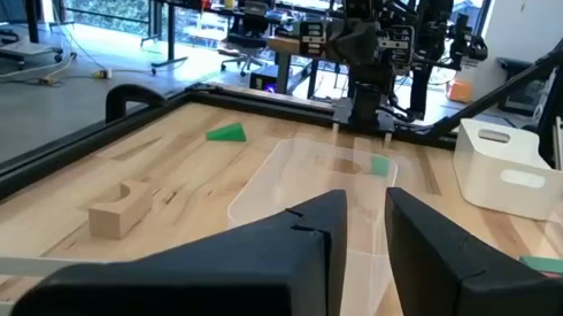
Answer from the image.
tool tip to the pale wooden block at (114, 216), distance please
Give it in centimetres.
approx. 32.2 cm

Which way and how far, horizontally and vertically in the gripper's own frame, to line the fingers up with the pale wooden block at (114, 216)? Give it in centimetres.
21.4 cm left; 13.0 cm down

